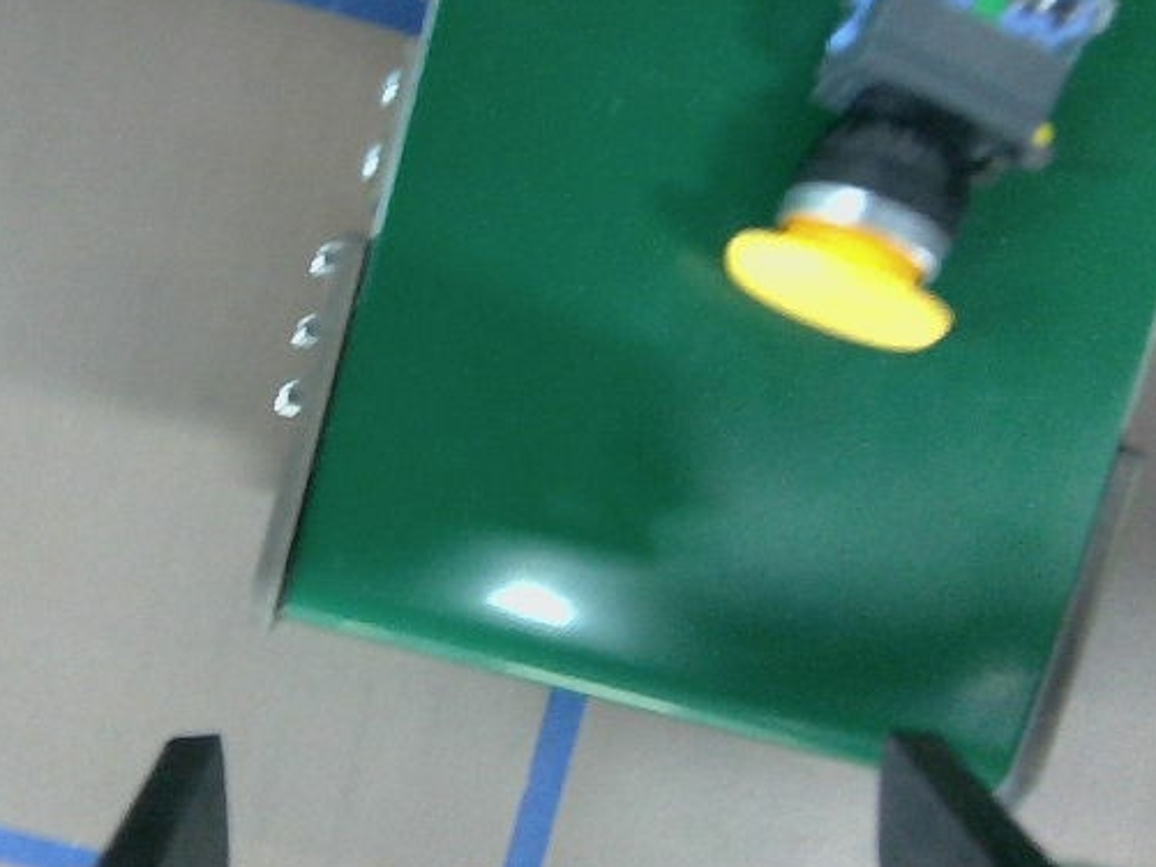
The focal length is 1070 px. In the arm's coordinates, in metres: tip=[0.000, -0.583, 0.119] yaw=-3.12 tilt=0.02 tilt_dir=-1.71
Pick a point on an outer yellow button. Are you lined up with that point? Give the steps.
Outer yellow button: pixel (841, 280)
Spot straight below the gripper: (533, 618)
Gap right in the image ≈ 0.059 m
Gap up in the image ≈ 0.070 m
Image right, in the arm's axes = (cos(yaw), sin(yaw)) = (cos(-3.12), sin(-3.12)) = (-1.000, -0.022)
Image up, in the arm's axes = (-sin(yaw), cos(yaw)) = (0.022, -1.000)
Move = gap right × image right + gap up × image up = 0.059 × (-1.000, -0.022) + 0.070 × (0.022, -1.000) = (-0.057, -0.071) m
Goal = tip + move = (0.000, -0.583) + (-0.057, -0.071) = (-0.057, -0.654) m
Length of the move = √((-0.057)² + (-0.071)²) = 0.091 m
Lined up (within 0.02 m)? 0.091 ≥ 0.02, so no
